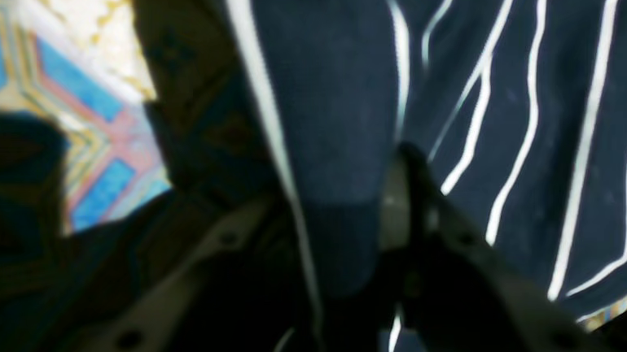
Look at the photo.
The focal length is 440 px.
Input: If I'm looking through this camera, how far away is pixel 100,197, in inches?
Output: ~4.6 inches
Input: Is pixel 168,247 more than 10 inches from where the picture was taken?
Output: no
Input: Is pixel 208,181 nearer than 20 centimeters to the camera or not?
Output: yes
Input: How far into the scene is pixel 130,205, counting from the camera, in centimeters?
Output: ~12.0 centimeters
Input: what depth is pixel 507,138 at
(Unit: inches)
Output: ~6.5 inches
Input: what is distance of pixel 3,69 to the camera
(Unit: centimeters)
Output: ~10.4 centimeters
